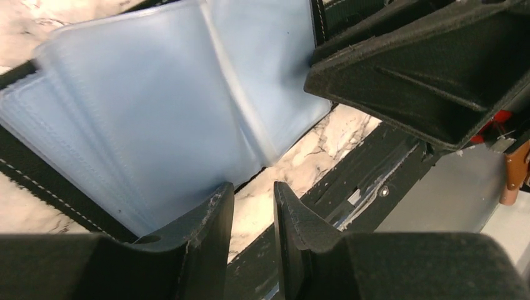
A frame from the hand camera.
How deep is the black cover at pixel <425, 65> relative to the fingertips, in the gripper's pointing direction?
20 mm forward.
